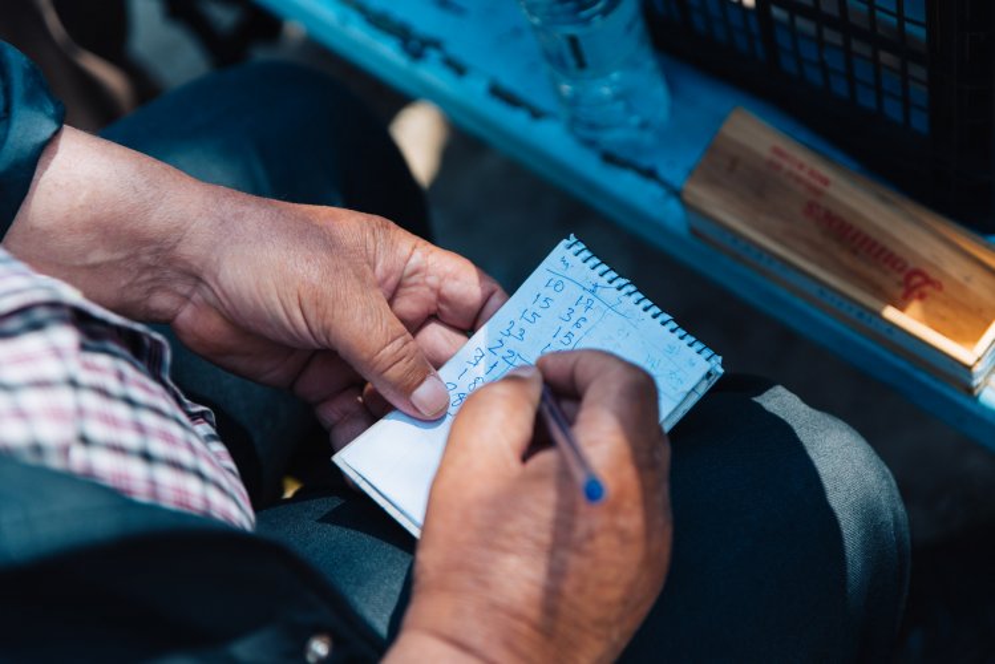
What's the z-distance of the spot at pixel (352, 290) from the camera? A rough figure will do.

63cm

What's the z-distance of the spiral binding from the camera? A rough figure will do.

63cm

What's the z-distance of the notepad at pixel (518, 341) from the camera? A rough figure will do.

63cm

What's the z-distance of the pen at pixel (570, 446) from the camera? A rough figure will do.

55cm

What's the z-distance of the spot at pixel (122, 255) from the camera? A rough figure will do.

65cm

